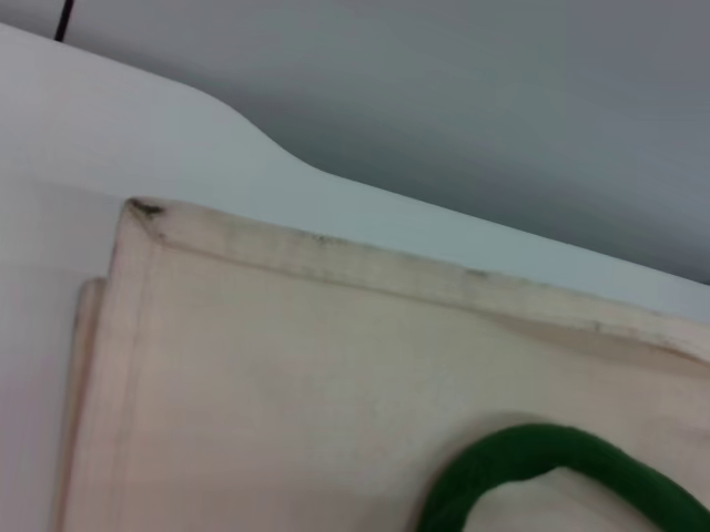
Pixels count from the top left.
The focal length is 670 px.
How far off is the spot at (571, 194) from whoever took this picture? -> Approx. 0.386m
For the spot at (662, 293) and the spot at (695, 160), whose distance to the camera is larger? -> The spot at (662, 293)
Could you estimate how far the spot at (24, 18) is from the camera? -> Approx. 0.267m
Hey, which is nearer the camera, the spot at (671, 196) or the spot at (495, 50)? -> The spot at (495, 50)
